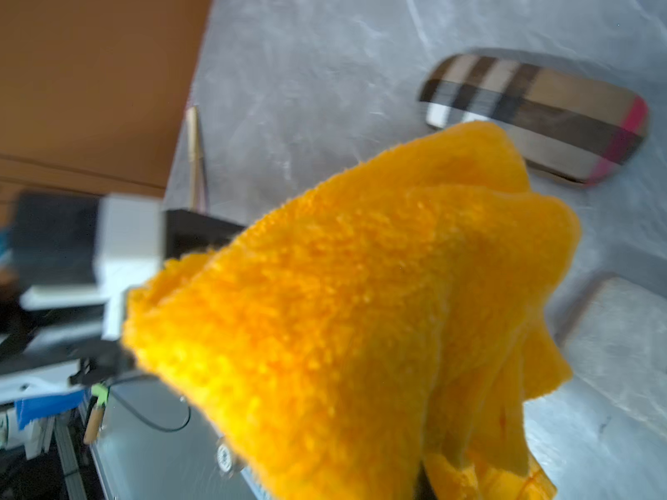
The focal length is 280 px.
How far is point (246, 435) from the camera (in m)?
0.047
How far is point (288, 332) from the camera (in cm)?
5.0
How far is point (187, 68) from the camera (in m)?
0.573
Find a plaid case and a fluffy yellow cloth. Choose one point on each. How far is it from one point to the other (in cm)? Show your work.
Plaid case: pixel (572, 122), depth ≈ 18.9 cm
Fluffy yellow cloth: pixel (336, 276), depth ≈ 5.4 cm
Gap across the image ≈ 16.5 cm
Depth gap = 18.9 - 5.4 = 13.5 cm
Distance = √(gap across the image² + depth gap²) = √(16.5² + 13.5²) = 21.3 cm
